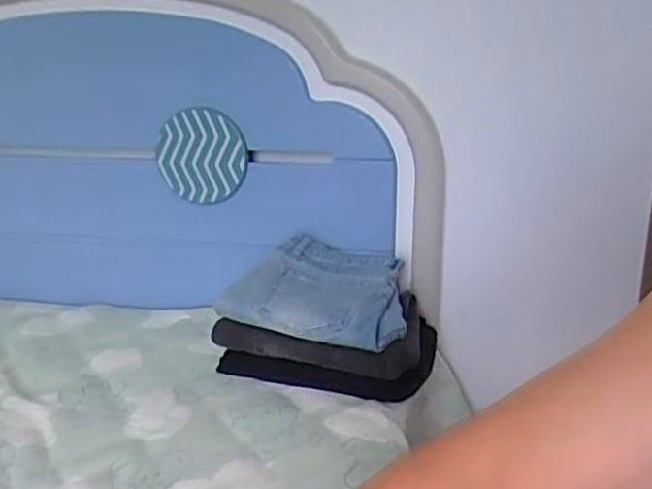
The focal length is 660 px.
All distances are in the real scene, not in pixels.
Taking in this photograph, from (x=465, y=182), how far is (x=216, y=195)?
52.0 cm

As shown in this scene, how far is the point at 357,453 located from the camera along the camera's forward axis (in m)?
0.82

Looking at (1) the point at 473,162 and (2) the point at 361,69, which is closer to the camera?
(2) the point at 361,69

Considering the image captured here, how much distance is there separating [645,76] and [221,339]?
1.19 metres

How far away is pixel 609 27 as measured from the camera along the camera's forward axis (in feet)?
4.82

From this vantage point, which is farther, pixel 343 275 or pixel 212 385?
pixel 343 275

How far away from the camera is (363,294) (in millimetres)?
1074

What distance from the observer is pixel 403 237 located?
1.30m

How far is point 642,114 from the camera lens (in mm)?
1607

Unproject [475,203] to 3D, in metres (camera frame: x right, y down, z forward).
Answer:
(0.328, -0.090, 1.456)

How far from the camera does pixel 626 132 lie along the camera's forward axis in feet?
5.29

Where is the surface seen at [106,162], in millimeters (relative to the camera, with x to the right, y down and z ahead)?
(-423, -158, 1276)

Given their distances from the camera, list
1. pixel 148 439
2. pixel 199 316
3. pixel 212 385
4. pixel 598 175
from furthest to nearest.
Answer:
1. pixel 598 175
2. pixel 199 316
3. pixel 212 385
4. pixel 148 439

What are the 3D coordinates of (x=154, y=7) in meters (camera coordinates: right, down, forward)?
(-0.322, -0.445, 1.245)

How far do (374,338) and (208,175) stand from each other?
49.8 cm

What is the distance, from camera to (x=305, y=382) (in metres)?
1.01

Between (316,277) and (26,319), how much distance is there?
2.000ft

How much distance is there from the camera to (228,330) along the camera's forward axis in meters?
1.03

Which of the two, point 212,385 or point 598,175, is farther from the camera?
point 598,175

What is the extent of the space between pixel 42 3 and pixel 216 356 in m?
0.78

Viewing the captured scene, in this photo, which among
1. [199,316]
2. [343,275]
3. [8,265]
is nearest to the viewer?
[343,275]

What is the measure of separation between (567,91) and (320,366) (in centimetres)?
90.0

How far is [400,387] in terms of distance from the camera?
3.192 feet
